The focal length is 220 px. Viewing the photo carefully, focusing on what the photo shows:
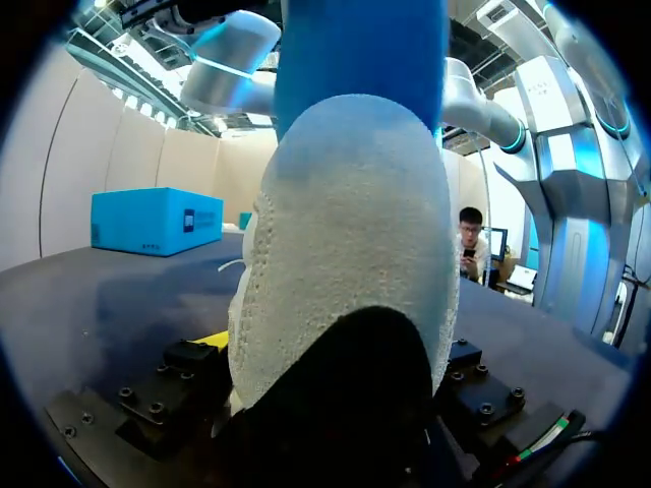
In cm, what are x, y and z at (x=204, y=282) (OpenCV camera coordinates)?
(-16.1, 4.5, 25.8)

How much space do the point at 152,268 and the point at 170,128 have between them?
257.3cm

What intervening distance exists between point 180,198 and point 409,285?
0.488 meters

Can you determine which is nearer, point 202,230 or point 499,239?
point 202,230

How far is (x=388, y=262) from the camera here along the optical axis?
53 mm

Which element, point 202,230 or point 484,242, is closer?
point 202,230

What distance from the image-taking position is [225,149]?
2.432m

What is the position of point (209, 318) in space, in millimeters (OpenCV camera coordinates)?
(-102, 62, 165)

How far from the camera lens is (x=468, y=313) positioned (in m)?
0.217

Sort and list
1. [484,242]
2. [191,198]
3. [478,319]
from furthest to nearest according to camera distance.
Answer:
[484,242]
[191,198]
[478,319]

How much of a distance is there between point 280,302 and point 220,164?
298.8cm

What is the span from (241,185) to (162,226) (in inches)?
92.42

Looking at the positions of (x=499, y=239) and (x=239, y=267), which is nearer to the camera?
(x=239, y=267)

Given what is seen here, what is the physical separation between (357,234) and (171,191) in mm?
442

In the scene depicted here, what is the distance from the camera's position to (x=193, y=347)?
0.066 metres

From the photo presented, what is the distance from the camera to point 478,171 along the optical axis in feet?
7.254

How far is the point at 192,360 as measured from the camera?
0.186ft

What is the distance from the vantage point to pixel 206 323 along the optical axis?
157mm

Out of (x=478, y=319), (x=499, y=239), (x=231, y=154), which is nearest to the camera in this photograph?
(x=478, y=319)

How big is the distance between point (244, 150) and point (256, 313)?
2856 millimetres

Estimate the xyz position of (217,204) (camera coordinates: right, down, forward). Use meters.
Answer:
(-0.345, -0.143, 0.626)

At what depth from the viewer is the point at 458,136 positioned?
3.178 m

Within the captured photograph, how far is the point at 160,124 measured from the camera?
1567mm
